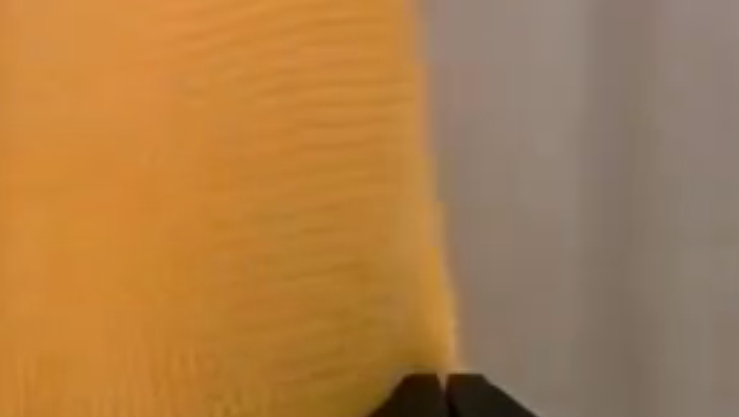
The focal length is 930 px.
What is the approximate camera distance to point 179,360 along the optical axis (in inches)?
4.24

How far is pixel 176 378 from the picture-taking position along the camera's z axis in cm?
10.8

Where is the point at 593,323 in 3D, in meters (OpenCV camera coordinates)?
(0.029, 0.015, 0.119)

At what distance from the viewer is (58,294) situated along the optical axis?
10.6cm

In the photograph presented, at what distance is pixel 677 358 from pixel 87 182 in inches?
3.03

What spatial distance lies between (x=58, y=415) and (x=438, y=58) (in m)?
0.063

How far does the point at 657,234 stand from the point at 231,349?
5.6 cm

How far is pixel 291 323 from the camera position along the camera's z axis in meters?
0.110

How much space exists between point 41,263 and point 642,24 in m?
0.080

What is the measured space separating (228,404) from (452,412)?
0.029 m

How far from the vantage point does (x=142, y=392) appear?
107 millimetres

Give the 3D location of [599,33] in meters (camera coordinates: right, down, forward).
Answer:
(0.029, -0.022, 0.121)

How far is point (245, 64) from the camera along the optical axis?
111 mm

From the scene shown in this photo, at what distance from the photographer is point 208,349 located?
0.355 ft

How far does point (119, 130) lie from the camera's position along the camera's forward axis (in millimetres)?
108

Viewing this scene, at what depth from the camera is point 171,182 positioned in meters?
0.109

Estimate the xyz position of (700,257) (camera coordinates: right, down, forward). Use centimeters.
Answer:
(4.3, 0.6, 12.1)
